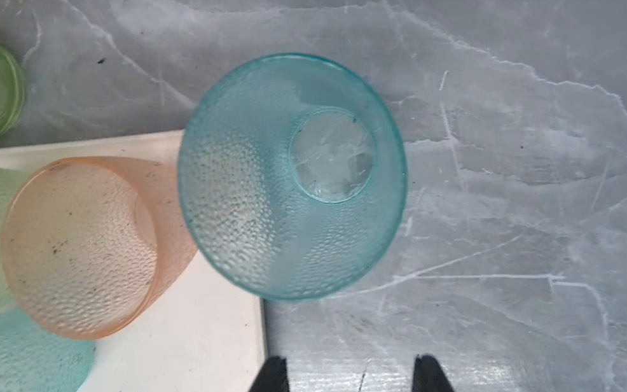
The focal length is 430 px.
Q: Tell me the distance from the viewpoint to the point at [284, 389].
A: 100 mm
Q: From this vantage point, how far off is the point at [532, 116]?
A: 235 mm
Q: Given the point at [118, 165] and the point at [27, 325], return the one farther from the camera.
A: the point at [27, 325]
